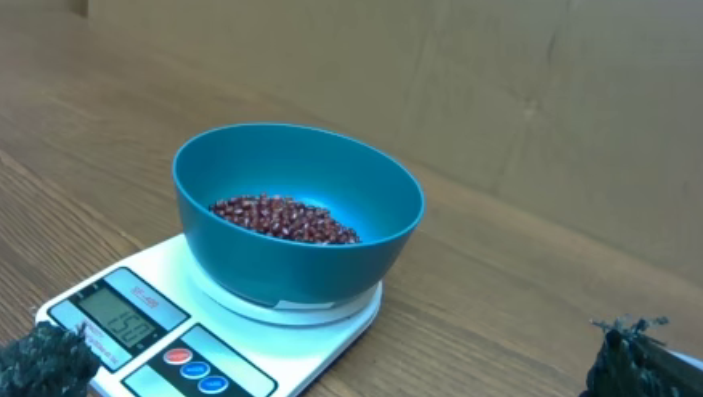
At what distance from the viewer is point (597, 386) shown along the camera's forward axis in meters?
0.100

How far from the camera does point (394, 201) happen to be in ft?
1.276

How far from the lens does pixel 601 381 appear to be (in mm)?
98

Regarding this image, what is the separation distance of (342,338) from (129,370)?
12.8 cm

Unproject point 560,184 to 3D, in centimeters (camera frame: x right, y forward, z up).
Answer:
(24.2, 60.5, 1.7)

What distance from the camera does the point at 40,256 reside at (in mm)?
376

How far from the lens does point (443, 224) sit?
0.554m

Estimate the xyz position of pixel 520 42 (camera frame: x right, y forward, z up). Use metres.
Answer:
(0.191, 0.579, 0.176)

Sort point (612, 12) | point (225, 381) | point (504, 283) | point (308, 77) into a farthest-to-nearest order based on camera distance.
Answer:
point (308, 77) → point (612, 12) → point (504, 283) → point (225, 381)

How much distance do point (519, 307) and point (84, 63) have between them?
2.195 ft

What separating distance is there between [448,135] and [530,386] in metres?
0.353

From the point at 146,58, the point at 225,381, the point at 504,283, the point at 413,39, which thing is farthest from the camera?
the point at 146,58

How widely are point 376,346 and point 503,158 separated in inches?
13.42

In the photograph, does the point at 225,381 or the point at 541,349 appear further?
the point at 541,349

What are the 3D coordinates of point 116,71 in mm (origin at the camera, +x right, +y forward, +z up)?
(-342, 739, 184)

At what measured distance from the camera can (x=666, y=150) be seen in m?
0.539

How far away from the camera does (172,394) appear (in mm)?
285

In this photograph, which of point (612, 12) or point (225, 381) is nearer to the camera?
point (225, 381)

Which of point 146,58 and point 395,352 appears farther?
point 146,58

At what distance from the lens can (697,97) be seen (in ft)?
1.677

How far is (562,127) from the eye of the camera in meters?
0.584

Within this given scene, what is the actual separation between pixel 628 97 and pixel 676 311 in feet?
0.713

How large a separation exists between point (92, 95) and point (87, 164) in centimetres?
18.9
